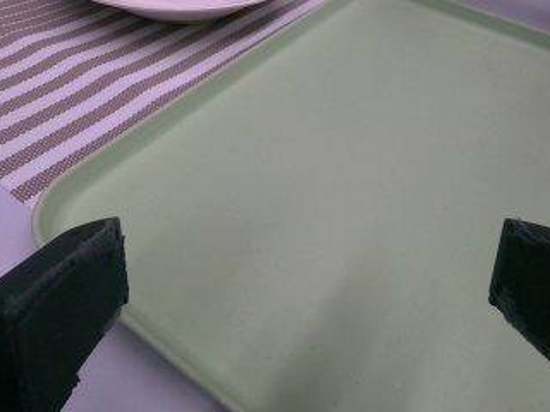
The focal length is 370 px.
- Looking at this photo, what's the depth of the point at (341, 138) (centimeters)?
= 22.7
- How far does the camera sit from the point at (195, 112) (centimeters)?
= 22.9
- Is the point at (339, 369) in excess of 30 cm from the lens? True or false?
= False.
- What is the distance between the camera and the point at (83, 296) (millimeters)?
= 71
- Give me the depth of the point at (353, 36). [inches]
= 12.0
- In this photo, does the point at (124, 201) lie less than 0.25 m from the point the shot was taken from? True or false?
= True.
